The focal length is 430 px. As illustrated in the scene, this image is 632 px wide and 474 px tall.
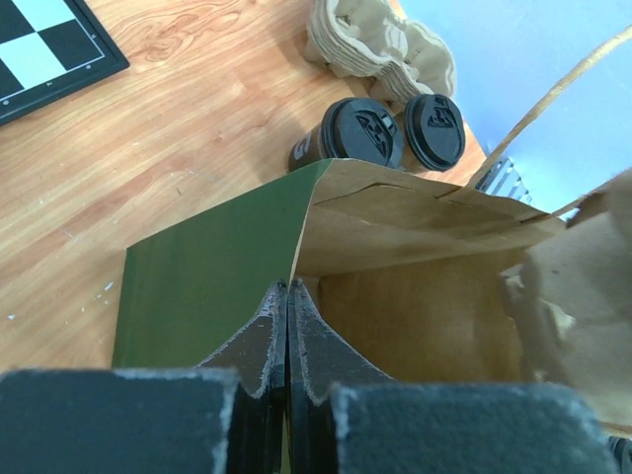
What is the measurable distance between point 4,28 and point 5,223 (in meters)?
0.148

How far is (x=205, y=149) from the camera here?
415 millimetres

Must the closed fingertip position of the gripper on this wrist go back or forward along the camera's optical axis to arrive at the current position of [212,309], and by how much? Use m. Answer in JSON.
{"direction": "forward", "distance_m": 0.043}

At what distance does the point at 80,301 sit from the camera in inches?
12.79

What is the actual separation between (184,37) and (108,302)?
0.891ft

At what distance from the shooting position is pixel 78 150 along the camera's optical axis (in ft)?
1.128

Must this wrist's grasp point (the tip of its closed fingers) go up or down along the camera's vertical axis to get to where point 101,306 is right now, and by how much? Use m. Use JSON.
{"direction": "down", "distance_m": 0.037}

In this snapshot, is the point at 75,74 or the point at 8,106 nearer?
the point at 8,106

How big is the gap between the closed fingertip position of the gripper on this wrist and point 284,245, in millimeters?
17

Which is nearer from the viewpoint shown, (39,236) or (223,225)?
(223,225)

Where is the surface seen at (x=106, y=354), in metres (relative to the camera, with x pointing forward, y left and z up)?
(0.329, 0.168, -0.093)

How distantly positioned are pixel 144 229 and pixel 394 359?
0.769ft

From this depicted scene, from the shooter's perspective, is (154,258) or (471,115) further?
(471,115)

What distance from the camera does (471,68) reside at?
704mm

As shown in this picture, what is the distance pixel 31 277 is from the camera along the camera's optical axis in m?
0.307

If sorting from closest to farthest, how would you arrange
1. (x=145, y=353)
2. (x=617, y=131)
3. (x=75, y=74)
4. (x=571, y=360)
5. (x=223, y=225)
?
(x=571, y=360) → (x=223, y=225) → (x=145, y=353) → (x=75, y=74) → (x=617, y=131)

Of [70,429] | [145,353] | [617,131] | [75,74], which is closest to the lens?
[70,429]

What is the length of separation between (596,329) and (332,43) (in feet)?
1.334

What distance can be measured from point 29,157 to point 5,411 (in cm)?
36.1

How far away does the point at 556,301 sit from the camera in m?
0.148

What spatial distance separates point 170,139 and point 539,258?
33.7 centimetres

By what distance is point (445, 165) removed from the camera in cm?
48.3

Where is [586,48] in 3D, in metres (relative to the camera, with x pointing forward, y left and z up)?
(0.604, -0.370, 0.258)

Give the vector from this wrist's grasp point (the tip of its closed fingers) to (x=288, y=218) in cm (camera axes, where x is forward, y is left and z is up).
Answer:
(0.8, 0.0, 2.6)

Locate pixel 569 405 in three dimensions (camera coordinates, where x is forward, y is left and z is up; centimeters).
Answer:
(3.4, -2.0, -1.3)

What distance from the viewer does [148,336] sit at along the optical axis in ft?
0.862

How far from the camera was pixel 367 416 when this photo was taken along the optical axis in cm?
3.2
